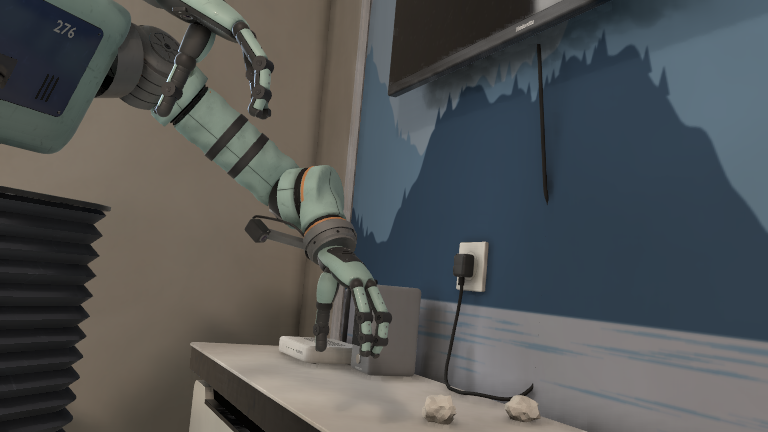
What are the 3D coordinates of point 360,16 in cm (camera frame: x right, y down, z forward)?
(-6.2, -52.6, 191.9)

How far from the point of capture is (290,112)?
209.1 centimetres

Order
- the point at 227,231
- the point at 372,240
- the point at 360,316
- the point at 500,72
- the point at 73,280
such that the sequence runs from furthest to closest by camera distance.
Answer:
1. the point at 227,231
2. the point at 372,240
3. the point at 500,72
4. the point at 73,280
5. the point at 360,316

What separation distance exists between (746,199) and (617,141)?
22.1cm

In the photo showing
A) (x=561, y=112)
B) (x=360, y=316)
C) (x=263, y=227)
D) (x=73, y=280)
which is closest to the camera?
(x=360, y=316)

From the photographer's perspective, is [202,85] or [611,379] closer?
[611,379]

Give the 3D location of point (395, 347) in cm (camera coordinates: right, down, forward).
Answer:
(2.1, 23.5, 130.0)

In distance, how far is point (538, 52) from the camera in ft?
3.588

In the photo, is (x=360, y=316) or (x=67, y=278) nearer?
(x=360, y=316)

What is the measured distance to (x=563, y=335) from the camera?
3.341 ft

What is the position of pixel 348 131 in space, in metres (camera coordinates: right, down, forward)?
(-0.093, -0.221, 1.898)

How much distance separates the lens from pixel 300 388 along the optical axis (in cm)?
106.8

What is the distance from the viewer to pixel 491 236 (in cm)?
121.5

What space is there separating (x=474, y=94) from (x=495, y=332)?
436 millimetres

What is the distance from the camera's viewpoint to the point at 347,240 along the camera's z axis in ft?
2.794

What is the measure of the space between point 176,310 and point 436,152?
2.977 ft

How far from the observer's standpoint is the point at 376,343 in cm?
77.0

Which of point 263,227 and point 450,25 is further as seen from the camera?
point 450,25

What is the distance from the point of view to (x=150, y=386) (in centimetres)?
189.7

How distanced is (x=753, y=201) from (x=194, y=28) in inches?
23.23

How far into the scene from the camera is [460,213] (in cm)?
131.7

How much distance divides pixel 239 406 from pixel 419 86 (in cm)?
67.5

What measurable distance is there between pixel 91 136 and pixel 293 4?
682mm
